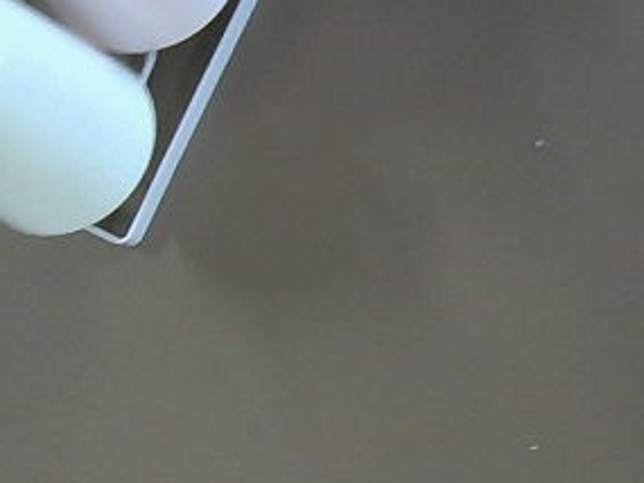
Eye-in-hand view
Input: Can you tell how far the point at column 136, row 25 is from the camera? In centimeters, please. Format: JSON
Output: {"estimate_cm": 38.7}
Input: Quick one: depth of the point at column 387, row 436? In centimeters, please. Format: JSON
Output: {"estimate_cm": 45.7}
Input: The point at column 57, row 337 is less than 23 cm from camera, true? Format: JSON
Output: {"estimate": false}
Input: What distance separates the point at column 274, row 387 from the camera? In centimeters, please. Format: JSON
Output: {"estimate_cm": 46.9}
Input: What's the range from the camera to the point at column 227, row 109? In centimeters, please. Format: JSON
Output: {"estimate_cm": 48.6}
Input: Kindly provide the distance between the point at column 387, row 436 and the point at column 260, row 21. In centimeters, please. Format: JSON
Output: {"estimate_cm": 19.5}
